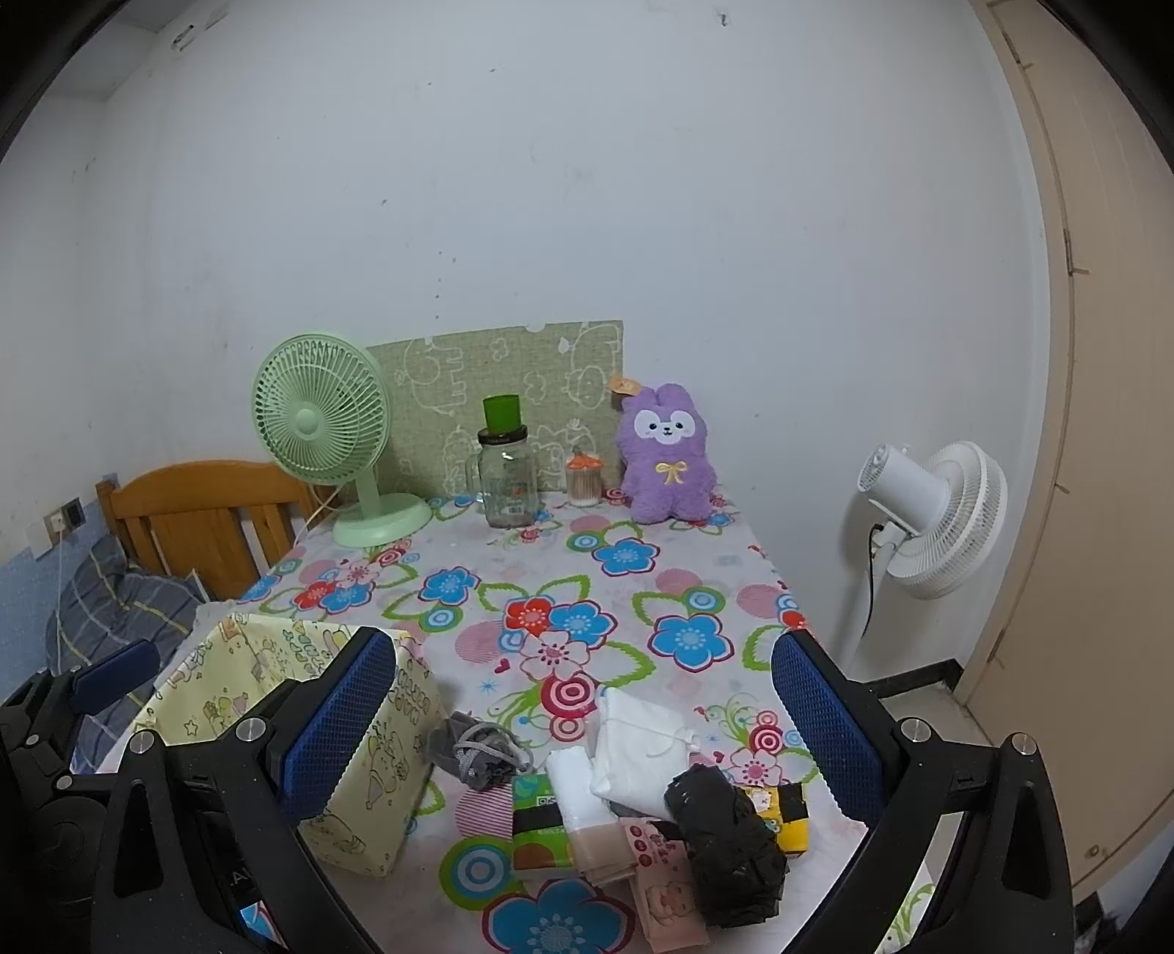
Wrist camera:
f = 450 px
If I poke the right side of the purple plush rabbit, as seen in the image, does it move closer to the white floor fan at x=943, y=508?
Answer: no
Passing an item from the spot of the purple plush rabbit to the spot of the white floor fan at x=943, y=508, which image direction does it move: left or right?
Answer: right
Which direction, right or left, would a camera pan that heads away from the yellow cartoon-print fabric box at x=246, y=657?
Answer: right
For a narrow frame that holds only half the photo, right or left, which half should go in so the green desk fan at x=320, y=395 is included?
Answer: left
